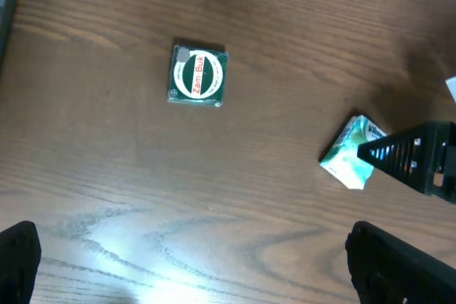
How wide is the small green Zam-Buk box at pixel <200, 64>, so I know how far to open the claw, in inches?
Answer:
2.4
